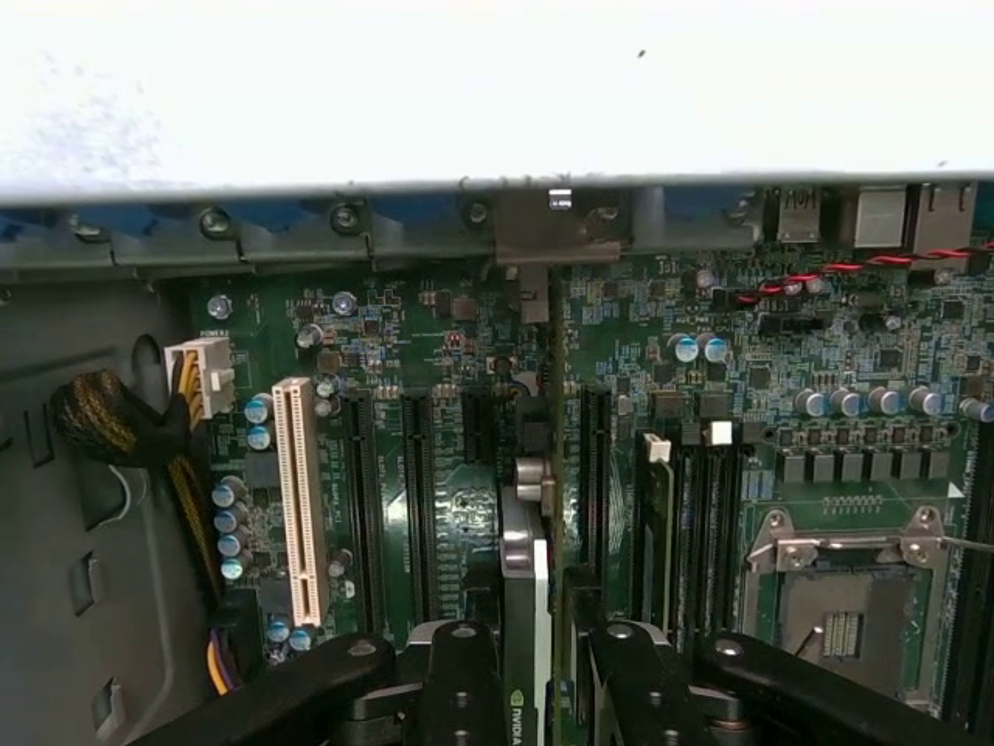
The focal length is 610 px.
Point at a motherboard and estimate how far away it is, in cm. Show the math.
Position in the image: (736, 428)
Edges: (213, 499), (975, 442)
Size in the image = sqrt((975 - 213)^2 + (499 - 442)^2) = 764 px
Physical size ≈ 27.1 cm
Distance = focal length * physical size / size in the image = 610 * 27.1 / 764 = 21.6 cm
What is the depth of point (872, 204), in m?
0.175
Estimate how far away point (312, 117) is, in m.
0.053
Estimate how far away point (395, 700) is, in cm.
9.5
